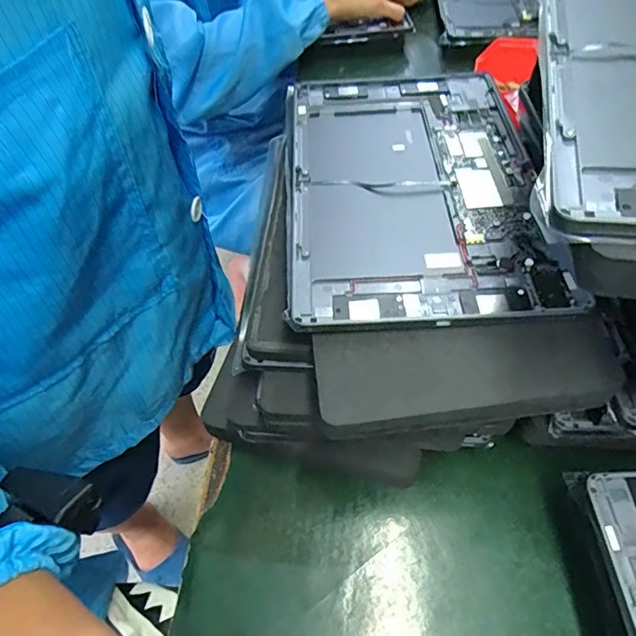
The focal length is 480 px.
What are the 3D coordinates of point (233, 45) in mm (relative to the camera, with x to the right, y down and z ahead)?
(-102, -327, 573)

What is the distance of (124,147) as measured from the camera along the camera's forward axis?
0.274 meters

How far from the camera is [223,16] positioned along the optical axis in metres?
0.577

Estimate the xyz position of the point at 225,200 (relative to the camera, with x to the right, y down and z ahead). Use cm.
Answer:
(-15.8, -20.1, 81.7)

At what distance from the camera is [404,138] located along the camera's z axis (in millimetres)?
362

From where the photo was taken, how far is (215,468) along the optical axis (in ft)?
1.111

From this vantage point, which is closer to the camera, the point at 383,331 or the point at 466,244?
the point at 383,331

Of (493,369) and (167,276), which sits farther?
(167,276)

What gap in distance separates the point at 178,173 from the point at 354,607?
0.991 feet

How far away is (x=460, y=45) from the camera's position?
0.607m

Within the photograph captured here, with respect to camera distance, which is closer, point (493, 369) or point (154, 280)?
point (493, 369)

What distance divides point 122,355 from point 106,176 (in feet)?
0.553

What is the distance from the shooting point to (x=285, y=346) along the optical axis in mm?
293

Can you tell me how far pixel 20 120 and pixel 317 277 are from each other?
0.165 m

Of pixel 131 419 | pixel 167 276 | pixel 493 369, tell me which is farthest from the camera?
pixel 131 419

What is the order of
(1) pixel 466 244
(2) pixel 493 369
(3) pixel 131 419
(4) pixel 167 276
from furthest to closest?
(3) pixel 131 419, (4) pixel 167 276, (1) pixel 466 244, (2) pixel 493 369

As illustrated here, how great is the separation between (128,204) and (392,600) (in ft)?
0.954

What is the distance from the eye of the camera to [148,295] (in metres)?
0.361

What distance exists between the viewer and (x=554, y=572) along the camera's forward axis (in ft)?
0.962

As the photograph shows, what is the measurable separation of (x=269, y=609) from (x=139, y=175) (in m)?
0.275

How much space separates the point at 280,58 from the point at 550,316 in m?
0.498

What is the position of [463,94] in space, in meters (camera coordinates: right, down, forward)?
(0.117, -0.180, 0.385)

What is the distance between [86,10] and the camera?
22.2 cm
